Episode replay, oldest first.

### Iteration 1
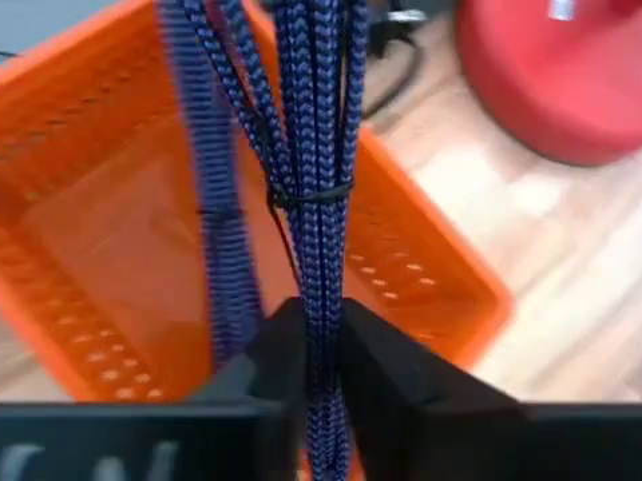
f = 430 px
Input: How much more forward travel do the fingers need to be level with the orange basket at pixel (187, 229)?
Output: 3.1 inches from the fingertips.

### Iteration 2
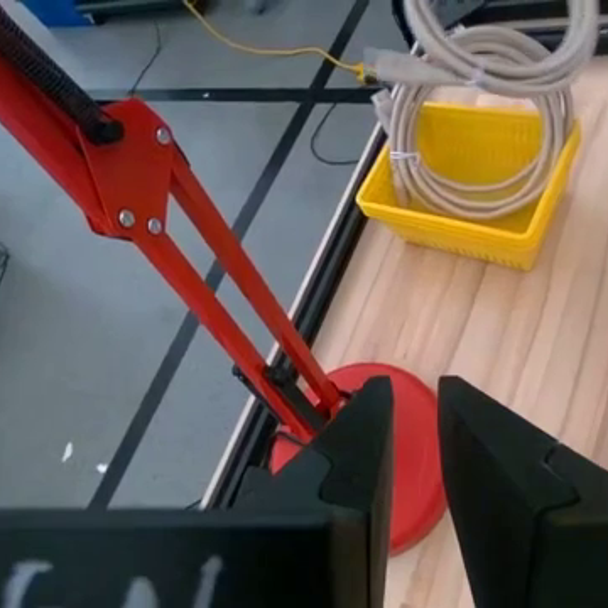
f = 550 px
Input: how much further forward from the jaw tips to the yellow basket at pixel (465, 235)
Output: I'd say 12.4 inches.
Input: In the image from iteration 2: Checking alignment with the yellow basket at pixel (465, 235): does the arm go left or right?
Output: It's right for the yellow basket at pixel (465, 235).
